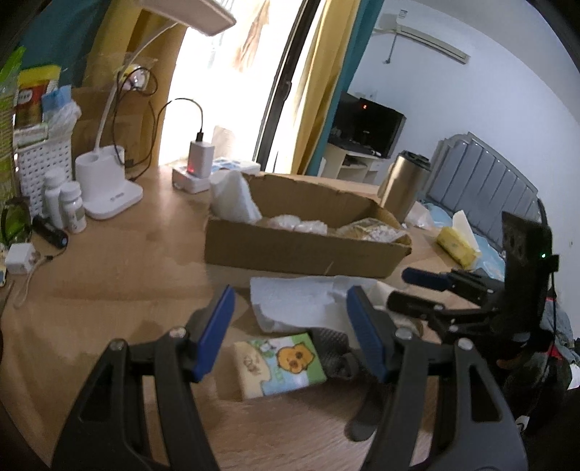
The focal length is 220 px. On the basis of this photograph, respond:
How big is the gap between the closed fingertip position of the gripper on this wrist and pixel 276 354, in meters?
0.057

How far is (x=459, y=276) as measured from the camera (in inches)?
7.25

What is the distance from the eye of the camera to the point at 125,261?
19.4 centimetres

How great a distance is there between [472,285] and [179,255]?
0.321 metres

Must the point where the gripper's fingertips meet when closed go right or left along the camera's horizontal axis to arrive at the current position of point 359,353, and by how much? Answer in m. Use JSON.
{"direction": "right", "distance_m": 0.058}

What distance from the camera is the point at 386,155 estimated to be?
171.1 centimetres

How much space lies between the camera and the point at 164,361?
0.190 feet

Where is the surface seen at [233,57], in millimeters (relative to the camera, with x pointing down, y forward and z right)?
(-1292, 1201, -399)

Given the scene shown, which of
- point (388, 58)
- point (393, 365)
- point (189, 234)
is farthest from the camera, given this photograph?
point (388, 58)

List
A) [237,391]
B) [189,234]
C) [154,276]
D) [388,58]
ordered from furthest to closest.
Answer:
[388,58], [189,234], [154,276], [237,391]

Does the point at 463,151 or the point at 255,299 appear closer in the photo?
the point at 255,299

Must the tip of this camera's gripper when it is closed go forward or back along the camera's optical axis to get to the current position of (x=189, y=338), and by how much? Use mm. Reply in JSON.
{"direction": "back", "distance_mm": 58}

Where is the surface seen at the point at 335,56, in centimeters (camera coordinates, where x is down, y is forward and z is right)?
(-83.7, 78.0, 22.2)

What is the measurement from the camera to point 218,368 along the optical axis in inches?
5.73

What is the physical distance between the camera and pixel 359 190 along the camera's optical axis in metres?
0.607

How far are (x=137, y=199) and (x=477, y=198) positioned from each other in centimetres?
251.1

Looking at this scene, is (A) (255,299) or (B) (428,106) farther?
(B) (428,106)

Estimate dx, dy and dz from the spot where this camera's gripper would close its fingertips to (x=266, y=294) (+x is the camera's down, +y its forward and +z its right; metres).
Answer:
(0.022, 0.074, -0.021)

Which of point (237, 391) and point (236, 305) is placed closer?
point (237, 391)

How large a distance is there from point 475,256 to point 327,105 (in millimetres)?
956

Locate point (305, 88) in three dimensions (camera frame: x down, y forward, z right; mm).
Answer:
(-664, 855, 78)

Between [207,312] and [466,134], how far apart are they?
2.425 meters

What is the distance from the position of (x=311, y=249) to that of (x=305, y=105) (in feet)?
2.926

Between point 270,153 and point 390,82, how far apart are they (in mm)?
1495

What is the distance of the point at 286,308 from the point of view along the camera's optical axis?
192 millimetres

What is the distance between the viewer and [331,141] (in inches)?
52.22

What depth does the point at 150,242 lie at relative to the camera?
230 millimetres
